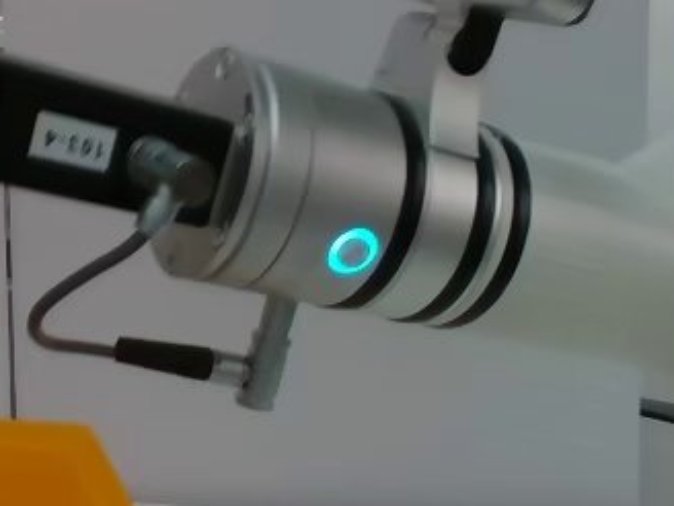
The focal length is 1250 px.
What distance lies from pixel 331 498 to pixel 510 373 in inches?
5.40

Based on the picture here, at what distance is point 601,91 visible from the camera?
72.9 centimetres

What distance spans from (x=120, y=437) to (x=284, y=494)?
11.5 cm

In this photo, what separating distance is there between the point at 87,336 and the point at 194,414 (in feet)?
0.286

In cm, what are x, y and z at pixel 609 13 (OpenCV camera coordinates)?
(15.6, -13.7, 72.6)

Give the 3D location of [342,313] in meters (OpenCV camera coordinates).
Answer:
(0.003, 0.037, 0.767)

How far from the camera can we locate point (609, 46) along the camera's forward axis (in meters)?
0.727

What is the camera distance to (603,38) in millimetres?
727

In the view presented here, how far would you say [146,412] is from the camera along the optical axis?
2.626ft

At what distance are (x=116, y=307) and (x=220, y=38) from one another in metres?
0.183

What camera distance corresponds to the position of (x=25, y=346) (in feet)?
2.679

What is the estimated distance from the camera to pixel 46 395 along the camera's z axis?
0.816 meters

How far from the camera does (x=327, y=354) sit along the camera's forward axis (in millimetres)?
771

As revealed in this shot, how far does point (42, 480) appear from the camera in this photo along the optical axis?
17.46 inches

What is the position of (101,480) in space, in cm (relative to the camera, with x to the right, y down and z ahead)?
(-8.4, 8.1, 44.2)

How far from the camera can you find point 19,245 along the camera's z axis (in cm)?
81.4

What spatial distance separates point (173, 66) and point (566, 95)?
0.790 ft

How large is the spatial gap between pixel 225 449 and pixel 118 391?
80 mm
